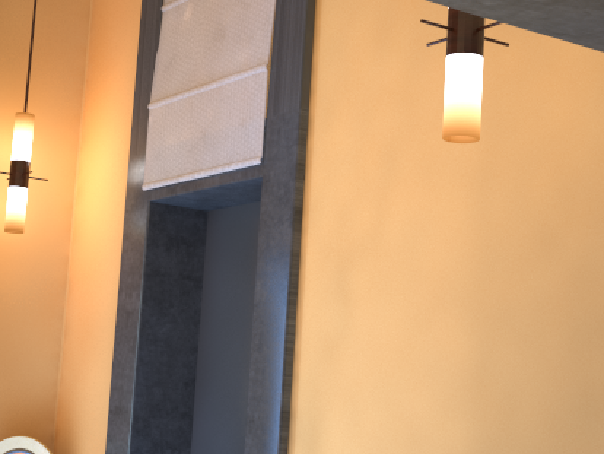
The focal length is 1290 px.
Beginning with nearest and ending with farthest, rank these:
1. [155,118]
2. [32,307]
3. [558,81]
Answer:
[558,81]
[155,118]
[32,307]

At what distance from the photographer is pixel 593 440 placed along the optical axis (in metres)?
3.30

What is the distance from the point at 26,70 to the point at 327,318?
2.39 meters

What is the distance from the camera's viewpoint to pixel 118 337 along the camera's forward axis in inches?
213

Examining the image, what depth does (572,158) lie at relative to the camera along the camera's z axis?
3487 mm

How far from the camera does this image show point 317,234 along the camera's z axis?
173 inches

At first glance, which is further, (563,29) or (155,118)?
(155,118)

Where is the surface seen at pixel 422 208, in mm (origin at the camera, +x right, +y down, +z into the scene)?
(363, -57, 3965)

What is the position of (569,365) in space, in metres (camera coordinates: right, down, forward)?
(0.69, 0.36, 3.40)

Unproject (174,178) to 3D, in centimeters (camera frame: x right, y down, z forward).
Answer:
(-51, -19, 516)

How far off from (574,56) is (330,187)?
3.61ft

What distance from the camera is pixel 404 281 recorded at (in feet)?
13.1

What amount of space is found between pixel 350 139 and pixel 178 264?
137 centimetres

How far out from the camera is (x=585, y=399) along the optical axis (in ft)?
10.9

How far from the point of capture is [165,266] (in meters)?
5.37

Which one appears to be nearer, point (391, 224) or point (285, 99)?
point (391, 224)

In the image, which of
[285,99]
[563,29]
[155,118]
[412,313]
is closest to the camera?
[563,29]

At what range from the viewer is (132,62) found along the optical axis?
5747mm

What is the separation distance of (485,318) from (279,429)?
3.26 ft

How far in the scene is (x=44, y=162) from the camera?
5.97m

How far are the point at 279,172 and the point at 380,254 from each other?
0.63m

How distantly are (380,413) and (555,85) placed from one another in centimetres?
114

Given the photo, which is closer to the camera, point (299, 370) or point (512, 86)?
point (512, 86)
